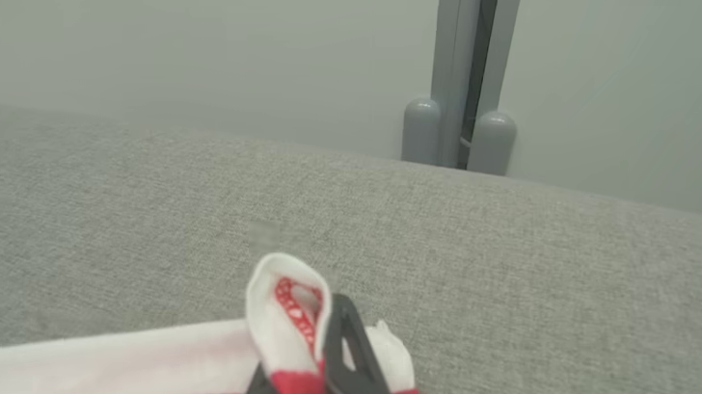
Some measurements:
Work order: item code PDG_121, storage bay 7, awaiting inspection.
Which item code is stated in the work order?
Item code PDG_121

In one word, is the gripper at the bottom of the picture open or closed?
Closed

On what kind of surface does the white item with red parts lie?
The white item with red parts lies on a grey, woven-textured surface.

For this image, determine the depth of the post at (471, 27). Reply in plain English.
It's 0.484 metres away.

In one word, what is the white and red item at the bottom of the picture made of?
Fabric

